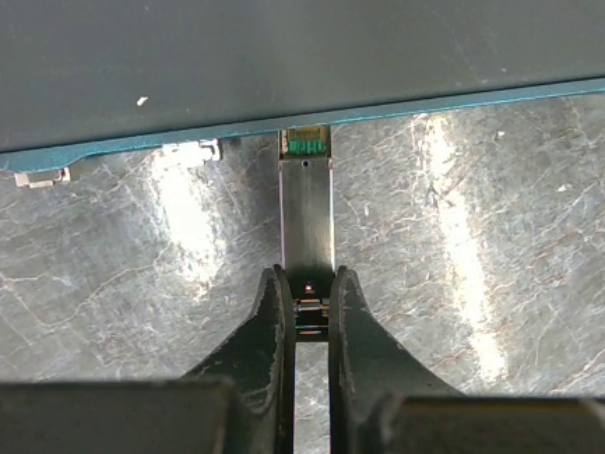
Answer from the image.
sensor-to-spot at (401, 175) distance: 6 in
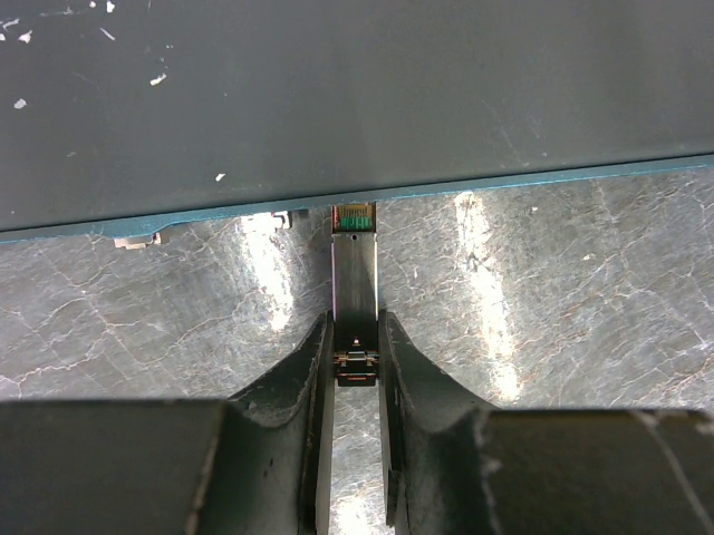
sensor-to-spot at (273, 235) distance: 6 in
